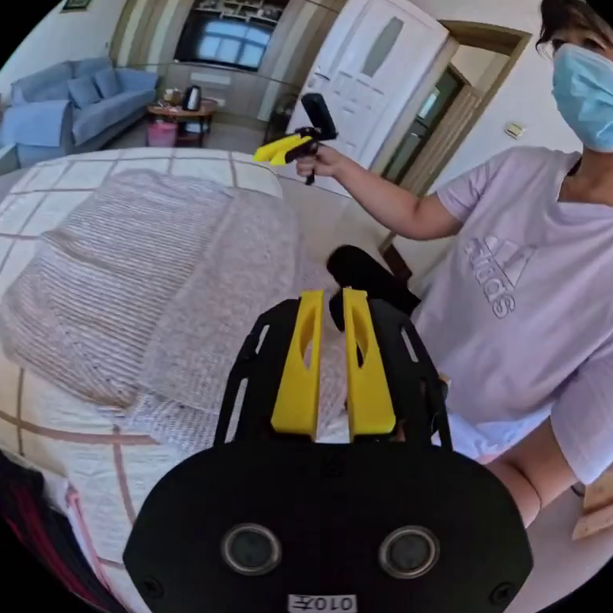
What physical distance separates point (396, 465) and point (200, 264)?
422 millimetres

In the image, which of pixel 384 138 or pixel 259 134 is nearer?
pixel 384 138

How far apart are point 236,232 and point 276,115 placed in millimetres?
2712

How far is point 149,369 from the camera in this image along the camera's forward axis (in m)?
0.257

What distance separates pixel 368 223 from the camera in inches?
86.48

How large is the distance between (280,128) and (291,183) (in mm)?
938

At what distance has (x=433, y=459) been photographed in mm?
45

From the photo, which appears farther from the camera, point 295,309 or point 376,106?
point 376,106

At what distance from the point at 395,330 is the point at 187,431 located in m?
0.291

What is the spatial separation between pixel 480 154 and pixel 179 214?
1671 millimetres

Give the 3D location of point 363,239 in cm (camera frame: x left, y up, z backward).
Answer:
(-52.3, 62.0, -194.3)

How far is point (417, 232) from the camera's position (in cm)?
47.3

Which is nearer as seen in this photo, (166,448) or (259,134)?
(166,448)

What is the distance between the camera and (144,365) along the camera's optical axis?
10.14 inches

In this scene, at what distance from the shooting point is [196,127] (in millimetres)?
1684

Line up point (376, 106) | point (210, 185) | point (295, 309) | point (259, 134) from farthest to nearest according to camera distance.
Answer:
point (259, 134), point (376, 106), point (210, 185), point (295, 309)

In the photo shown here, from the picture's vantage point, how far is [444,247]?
1.239m

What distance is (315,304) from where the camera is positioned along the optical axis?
11.1cm

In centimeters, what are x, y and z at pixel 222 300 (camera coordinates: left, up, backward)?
(13.7, 1.0, -34.8)

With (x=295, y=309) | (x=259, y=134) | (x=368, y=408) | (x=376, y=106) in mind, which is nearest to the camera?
(x=368, y=408)

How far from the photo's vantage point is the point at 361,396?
0.070 metres

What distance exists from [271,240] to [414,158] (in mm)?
3844

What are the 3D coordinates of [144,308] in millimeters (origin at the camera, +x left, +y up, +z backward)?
(260, -6, -303)
